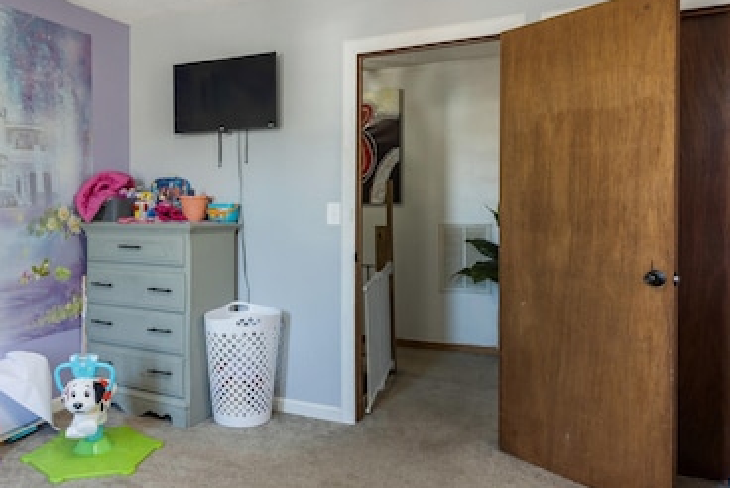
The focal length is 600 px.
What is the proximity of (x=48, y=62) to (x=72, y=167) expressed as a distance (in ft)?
1.93

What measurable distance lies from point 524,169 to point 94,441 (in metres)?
2.27

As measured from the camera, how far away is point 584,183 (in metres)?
2.54

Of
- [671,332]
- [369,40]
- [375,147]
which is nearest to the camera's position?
[671,332]

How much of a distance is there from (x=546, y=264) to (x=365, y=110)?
132 cm

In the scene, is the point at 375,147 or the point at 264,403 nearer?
the point at 264,403

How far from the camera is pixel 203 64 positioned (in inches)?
129

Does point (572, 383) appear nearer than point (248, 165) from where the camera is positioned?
Yes

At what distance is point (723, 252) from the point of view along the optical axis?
8.82 feet

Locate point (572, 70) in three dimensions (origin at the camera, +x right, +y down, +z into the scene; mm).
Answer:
(822, -714, 2532)

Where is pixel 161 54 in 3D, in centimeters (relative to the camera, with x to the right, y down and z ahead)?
(-125, -117, 345)

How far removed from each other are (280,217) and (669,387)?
1887 millimetres

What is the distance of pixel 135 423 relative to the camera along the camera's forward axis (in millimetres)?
3025

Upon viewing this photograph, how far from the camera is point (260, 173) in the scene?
3.29 meters

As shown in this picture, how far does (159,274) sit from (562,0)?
7.60 ft

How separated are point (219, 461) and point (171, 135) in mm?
1884

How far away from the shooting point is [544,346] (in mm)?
2731

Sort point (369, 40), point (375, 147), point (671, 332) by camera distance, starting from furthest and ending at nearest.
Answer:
point (375, 147) → point (369, 40) → point (671, 332)

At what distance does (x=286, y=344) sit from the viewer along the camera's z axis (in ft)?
10.9

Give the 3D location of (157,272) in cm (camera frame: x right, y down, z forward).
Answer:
(-109, 15, 302)

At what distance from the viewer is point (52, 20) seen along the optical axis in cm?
294

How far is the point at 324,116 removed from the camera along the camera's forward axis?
3.14 m
